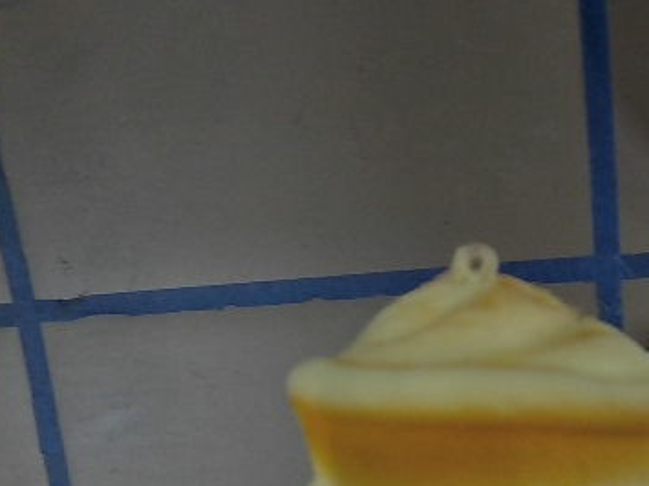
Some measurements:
the depth at the spot at pixel x=373, y=207, in centimeters? 33.3 cm.
Relative to the camera, is the spot at pixel x=353, y=393 farther off than the spot at pixel x=644, y=66? No.
What's the z-distance of the spot at pixel x=139, y=242 from the camera, in centimeters? 35.3 cm.
Depth of the spot at pixel x=520, y=176 from the viewer, in centimeters? 32.1 cm.
Which has the lower depth value, the spot at pixel x=635, y=19 or the spot at pixel x=467, y=386? The spot at pixel x=467, y=386.
